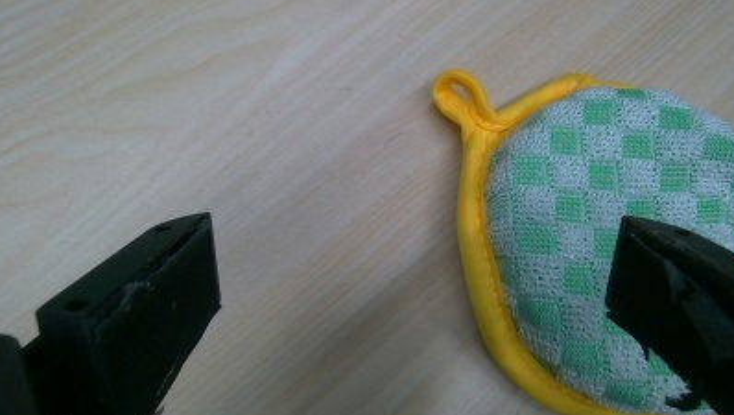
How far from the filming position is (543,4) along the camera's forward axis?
172mm

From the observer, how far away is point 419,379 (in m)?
0.14

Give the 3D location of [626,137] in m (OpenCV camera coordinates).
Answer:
(0.085, -0.023, 0.128)

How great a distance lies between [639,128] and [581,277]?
0.05m

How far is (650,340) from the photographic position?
0.08 meters

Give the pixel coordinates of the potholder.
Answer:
(613, 214)

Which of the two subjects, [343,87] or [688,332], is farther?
[343,87]

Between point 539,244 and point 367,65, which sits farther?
point 367,65

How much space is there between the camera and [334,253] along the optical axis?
0.467 feet

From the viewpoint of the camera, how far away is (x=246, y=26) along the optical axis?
0.16 metres

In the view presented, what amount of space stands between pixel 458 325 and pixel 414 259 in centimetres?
2.8

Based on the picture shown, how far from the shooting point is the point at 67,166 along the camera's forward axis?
0.14m

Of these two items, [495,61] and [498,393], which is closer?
[498,393]

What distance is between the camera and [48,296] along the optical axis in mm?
133

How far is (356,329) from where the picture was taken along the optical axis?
0.450 ft

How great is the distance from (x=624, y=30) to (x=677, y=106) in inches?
2.39

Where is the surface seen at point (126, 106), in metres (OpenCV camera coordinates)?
(-0.089, -0.038, 0.149)

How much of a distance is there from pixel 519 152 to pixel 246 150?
0.10 m
